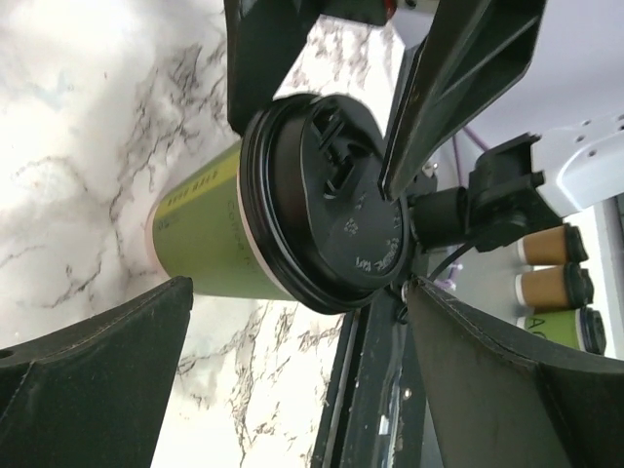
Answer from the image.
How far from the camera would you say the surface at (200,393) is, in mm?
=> Estimated at 215 mm.
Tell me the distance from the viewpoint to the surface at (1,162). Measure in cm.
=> It's roughly 16.3 cm from the lens.
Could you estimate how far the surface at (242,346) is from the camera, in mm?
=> 242 mm.
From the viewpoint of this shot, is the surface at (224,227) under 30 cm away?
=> Yes
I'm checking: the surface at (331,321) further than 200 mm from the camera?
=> Yes
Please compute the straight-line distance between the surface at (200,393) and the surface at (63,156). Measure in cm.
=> 14.3 cm
